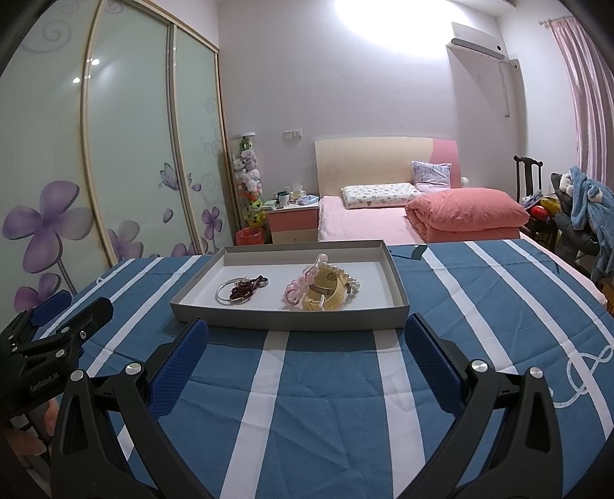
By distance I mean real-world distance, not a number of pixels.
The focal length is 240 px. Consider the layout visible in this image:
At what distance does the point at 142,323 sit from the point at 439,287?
0.487 meters

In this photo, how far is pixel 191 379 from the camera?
0.216 meters

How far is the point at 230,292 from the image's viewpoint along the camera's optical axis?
0.382 meters

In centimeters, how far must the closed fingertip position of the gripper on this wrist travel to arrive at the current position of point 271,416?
13.2

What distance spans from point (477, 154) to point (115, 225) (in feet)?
10.440

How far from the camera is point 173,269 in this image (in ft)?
1.623

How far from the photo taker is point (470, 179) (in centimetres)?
208.0

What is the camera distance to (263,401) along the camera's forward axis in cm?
19.4

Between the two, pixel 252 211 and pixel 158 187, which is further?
pixel 252 211

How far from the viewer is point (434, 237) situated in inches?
44.59

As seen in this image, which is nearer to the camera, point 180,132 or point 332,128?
point 180,132

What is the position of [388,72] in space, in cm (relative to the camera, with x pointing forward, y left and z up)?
(177.2, -81.5, 175.7)

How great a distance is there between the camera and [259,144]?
2.177 m

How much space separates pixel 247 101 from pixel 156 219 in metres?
1.555

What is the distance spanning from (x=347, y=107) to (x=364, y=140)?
37.5cm

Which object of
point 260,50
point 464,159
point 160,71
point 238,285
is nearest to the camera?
point 238,285

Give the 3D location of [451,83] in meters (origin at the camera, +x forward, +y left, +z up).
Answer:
(1.704, -1.552, 1.765)

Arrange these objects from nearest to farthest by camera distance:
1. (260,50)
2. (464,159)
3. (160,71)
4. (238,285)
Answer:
(238,285) → (160,71) → (260,50) → (464,159)

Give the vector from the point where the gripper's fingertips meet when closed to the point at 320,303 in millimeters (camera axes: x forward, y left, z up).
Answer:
(158, -16, -30)

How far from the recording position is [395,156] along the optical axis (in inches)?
80.61

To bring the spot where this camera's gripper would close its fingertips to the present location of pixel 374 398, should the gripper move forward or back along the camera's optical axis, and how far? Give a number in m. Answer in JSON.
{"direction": "forward", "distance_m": 0.055}

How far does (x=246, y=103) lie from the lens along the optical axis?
2.014 meters

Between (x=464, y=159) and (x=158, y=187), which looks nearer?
(x=158, y=187)

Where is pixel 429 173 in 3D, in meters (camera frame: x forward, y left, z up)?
(1.946, -1.162, 0.712)

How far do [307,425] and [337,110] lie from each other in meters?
2.376

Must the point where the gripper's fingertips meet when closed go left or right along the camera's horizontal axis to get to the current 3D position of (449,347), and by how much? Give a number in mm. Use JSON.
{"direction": "right", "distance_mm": 53}

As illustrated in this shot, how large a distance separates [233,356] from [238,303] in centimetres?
11.0
